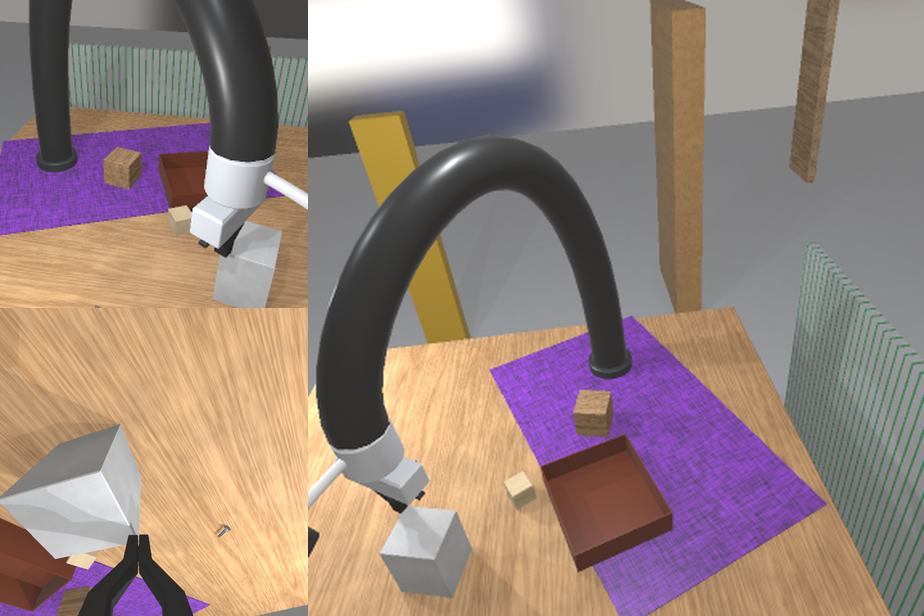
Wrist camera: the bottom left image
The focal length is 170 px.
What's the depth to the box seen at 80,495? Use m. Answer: roughly 0.109 m
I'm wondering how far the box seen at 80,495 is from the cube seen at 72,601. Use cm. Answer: roughly 35.2 cm
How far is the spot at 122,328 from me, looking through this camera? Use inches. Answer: roughly 5.6 in
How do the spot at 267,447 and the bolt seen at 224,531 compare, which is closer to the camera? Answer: the spot at 267,447
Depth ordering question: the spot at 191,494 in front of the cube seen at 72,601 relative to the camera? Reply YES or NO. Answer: YES
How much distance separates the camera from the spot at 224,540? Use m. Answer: roughly 0.288 m
